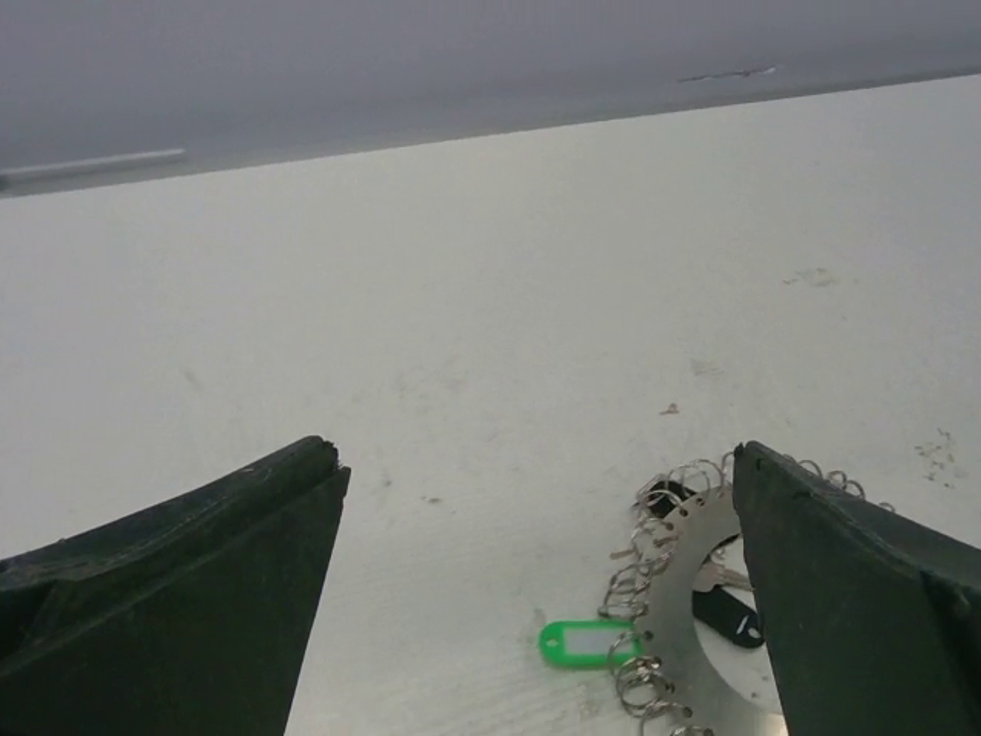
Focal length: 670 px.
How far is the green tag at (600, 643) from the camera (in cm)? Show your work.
Physical span ≈ 4.5 cm
Opposite edges: (538, 643), (638, 643)
Apparent span = 638 − 538 = 100 px
Distance from the camera = focal length × physical span ÷ apparent span = 670 × 4.5 ÷ 100 = 30.1 cm
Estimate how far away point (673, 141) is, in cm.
53.9
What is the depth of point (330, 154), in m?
0.517
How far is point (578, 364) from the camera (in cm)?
39.7
